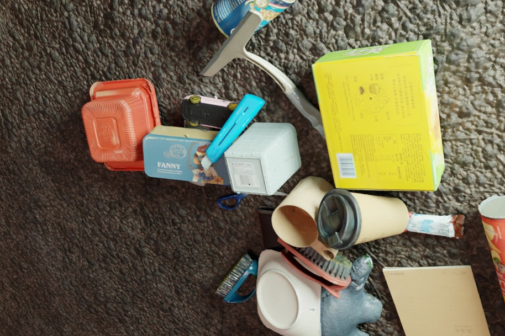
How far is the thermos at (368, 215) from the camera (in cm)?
79.0
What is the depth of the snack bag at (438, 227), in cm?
81.3
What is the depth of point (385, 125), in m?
0.711
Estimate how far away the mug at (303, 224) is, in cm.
86.2
